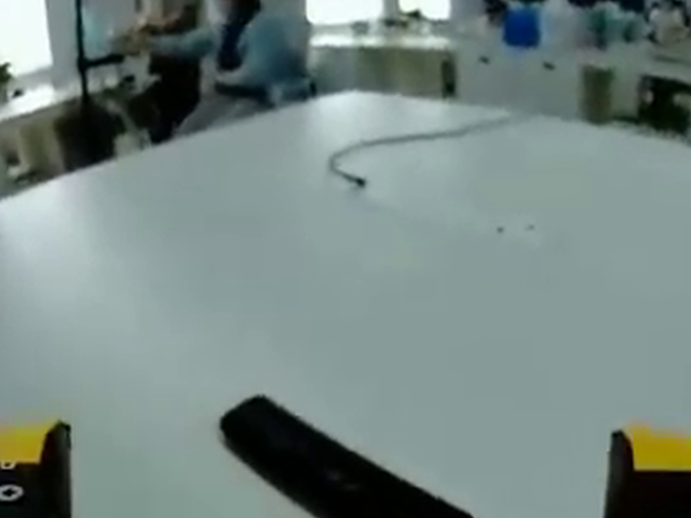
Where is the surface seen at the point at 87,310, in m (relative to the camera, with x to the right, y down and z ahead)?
(-0.226, 0.051, 0.371)

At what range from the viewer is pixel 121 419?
0.265 meters

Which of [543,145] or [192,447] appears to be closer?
[192,447]

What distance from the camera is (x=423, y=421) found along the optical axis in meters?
0.266

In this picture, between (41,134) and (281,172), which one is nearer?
(281,172)

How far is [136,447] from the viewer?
0.811 feet

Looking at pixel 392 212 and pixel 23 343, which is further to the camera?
pixel 392 212

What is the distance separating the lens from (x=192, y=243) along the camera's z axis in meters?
0.476

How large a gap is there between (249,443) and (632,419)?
8.96 inches

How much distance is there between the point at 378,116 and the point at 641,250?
2.125 ft

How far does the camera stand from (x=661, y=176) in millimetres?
584

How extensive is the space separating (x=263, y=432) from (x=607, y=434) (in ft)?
0.655

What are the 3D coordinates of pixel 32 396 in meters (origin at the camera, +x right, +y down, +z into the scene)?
(-0.221, 0.106, 0.273)

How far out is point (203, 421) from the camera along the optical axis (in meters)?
0.270

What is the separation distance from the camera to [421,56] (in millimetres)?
2847

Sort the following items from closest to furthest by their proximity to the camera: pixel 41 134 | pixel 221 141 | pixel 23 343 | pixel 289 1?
pixel 23 343 → pixel 221 141 → pixel 41 134 → pixel 289 1

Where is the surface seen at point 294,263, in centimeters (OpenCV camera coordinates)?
(-4.7, 0.5, 43.2)

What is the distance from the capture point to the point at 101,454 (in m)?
0.239

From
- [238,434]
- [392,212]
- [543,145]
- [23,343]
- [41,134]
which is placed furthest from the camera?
[41,134]

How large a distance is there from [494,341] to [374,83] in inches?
118.46

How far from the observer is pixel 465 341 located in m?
0.326

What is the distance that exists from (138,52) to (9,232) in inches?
68.04

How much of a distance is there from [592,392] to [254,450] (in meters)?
0.210
